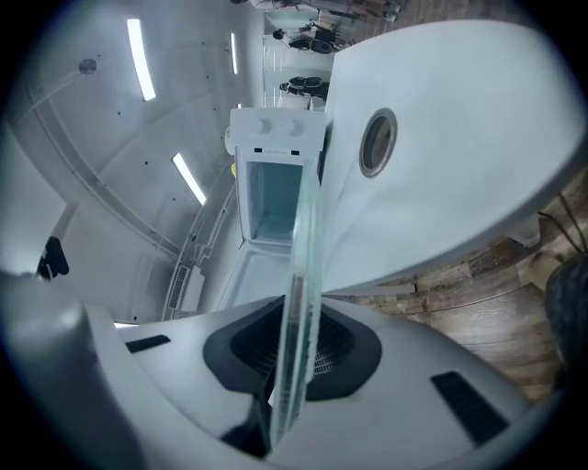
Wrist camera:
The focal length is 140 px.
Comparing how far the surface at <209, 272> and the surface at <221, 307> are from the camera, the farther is the surface at <209, 272>.
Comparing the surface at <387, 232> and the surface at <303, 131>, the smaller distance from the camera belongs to the surface at <387, 232>.
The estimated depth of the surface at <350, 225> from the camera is 15.6 centimeters.
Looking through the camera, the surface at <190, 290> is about 244.5 centimeters away.
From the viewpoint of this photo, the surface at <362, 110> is 12.3 centimeters away.
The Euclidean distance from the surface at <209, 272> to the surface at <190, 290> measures 66.9 centimeters.
